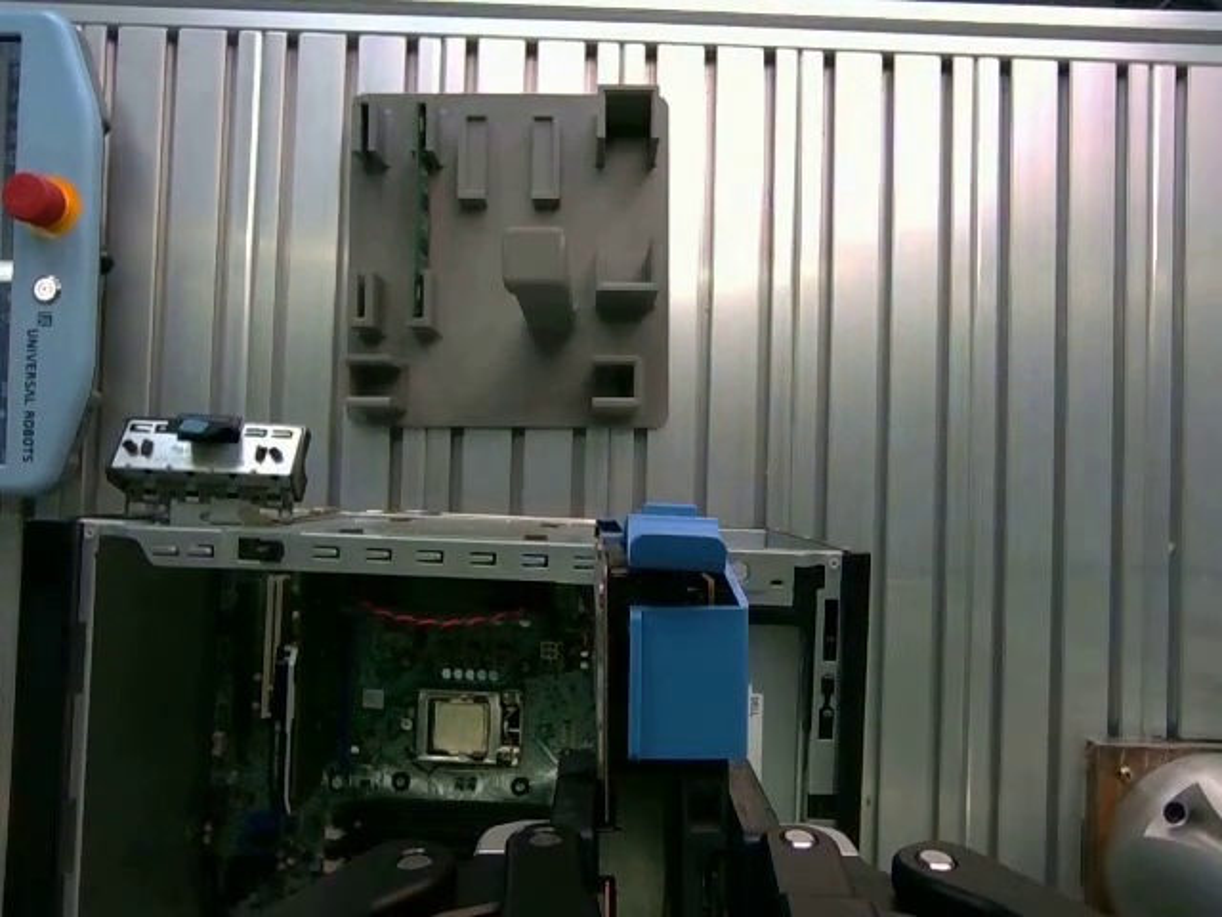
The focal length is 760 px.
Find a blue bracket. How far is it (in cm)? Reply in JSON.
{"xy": [684, 648], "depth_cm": 12.3}
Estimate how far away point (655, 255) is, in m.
0.487
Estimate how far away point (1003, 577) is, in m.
0.495
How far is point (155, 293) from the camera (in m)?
0.490
